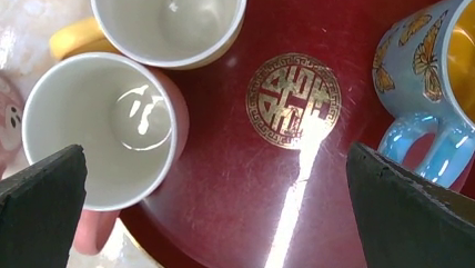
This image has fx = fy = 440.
If the gripper's shell got scuffed by the pink cup at pixel 101,102, which side, right or left in the camera's view, would the scuff least likely be on?
A) left
B) right
B
If a plan requires the pink cup at pixel 101,102 to be left of the gripper in the camera view, is that requirement met?
A) yes
B) no
A
